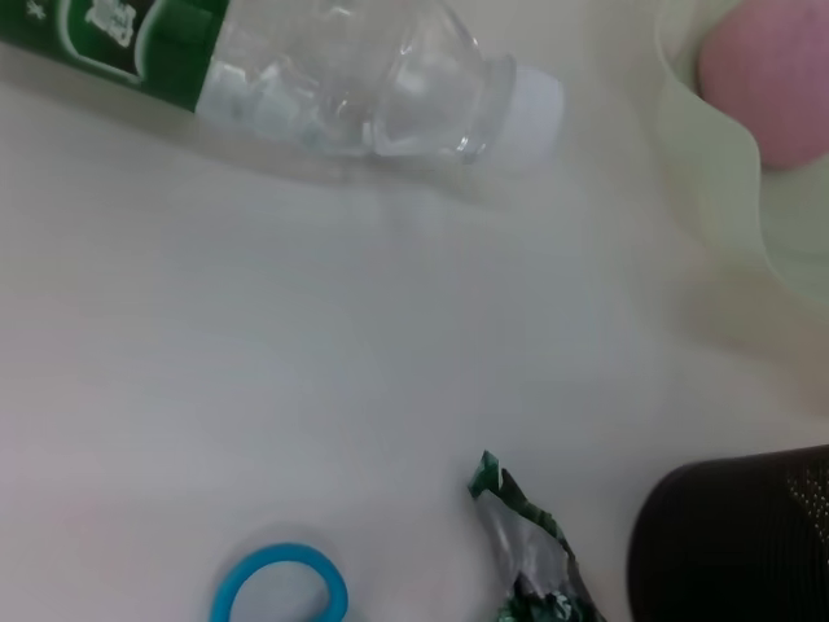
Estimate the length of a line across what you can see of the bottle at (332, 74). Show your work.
Physical span ≈ 13.3 cm
Opposite edges: (51, 57), (560, 88)
Apparent span = √((560 - 51)² + (88 - 57)²) = 510 px
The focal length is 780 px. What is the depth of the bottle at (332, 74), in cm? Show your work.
Depth = focal length × physical span / apparent span = 780 × 13.3 / 510 = 20.3 cm
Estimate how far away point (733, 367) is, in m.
0.281
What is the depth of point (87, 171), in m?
0.206
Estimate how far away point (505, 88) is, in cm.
22.2
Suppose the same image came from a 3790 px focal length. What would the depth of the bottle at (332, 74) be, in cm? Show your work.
Depth = focal length × physical span / apparent span = 3790 × 13.3 / 510 = 98.8 cm
